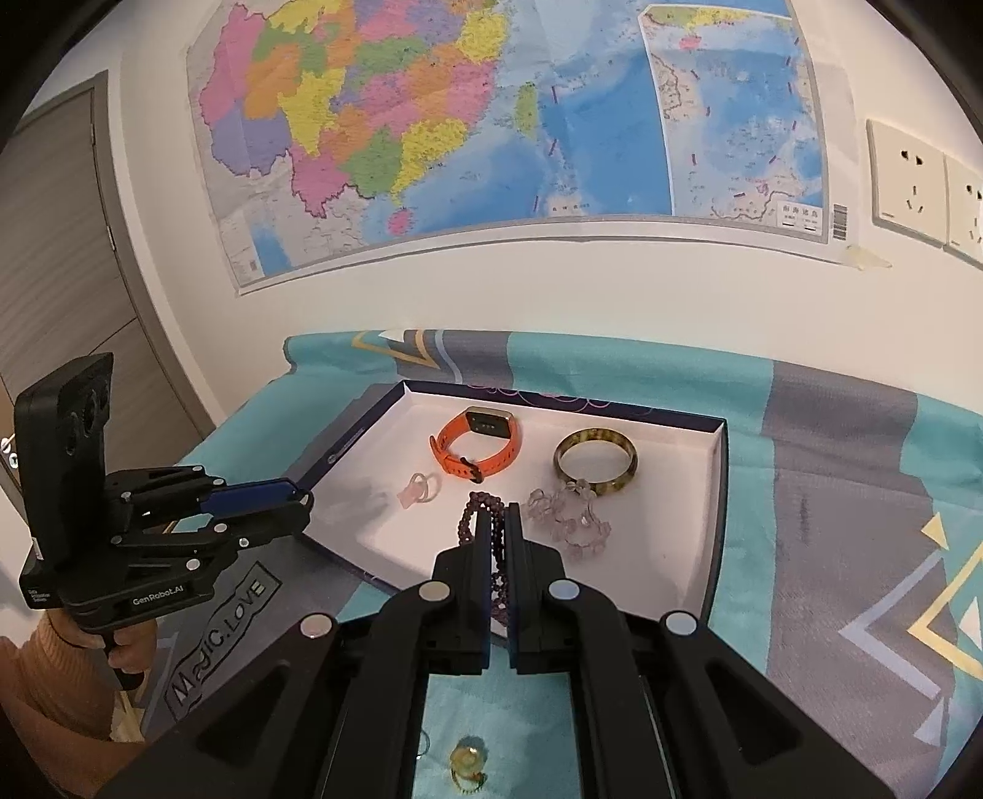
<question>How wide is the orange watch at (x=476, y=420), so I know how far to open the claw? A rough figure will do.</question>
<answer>68mm, roughly.</answer>
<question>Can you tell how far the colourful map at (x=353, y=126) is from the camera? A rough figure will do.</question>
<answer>Depth: 296mm.</answer>
